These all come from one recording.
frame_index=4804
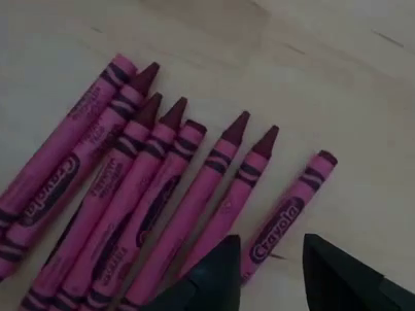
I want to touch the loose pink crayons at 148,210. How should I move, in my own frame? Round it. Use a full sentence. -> Getting the fingertips onto the loose pink crayons at 148,210 requires moving 4 cm to the left, 1 cm up and 1 cm forward.
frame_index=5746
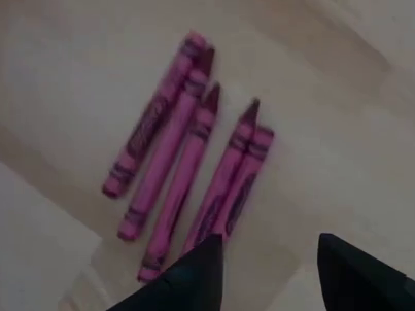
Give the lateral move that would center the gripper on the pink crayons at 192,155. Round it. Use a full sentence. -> The arm's lateral step to align the jaws with the pink crayons at 192,155 is 3 cm to the left.
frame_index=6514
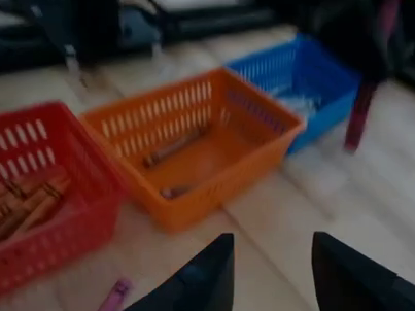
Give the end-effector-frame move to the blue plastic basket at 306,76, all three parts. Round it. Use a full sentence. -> The three-part move needed to put the fingertips on the blue plastic basket at 306,76 is 7 cm to the right, 4 cm up and 36 cm forward.
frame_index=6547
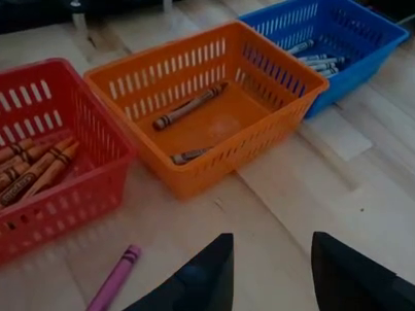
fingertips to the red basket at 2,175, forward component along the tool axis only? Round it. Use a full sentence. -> The approach-axis offset between the TCP and the red basket at 2,175 is 12 cm.
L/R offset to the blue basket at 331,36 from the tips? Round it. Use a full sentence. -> Centering the tool tip on the blue basket at 331,36 calls for a sideways translation of 10 cm to the right.
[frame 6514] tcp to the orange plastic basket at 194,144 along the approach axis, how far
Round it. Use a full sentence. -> The forward distance from the fingertips along the tool axis to the orange plastic basket at 194,144 is 23 cm.
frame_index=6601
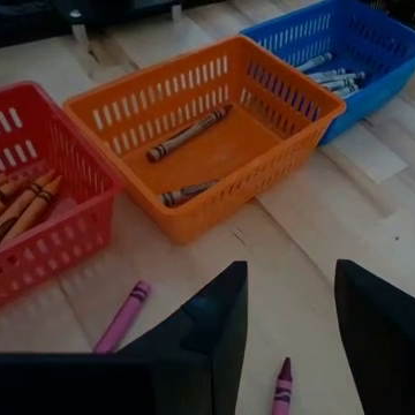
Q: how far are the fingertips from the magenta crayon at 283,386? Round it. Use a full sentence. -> The separation between the fingertips and the magenta crayon at 283,386 measures 11 cm.
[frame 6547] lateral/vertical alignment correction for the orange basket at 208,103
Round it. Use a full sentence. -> Before approaching the orange basket at 208,103, the arm must first move 4 cm to the left and 2 cm up.
